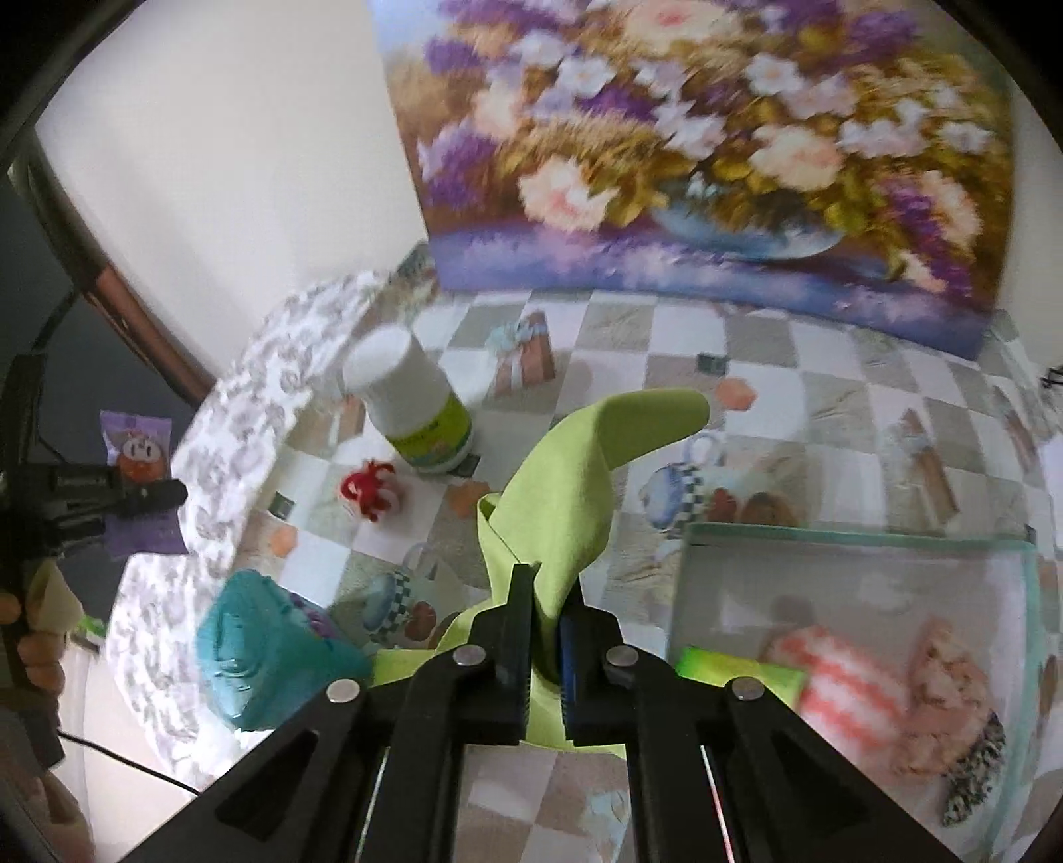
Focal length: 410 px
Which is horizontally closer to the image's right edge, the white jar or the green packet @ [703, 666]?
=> The green packet
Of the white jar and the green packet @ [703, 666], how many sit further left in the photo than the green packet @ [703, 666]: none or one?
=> One
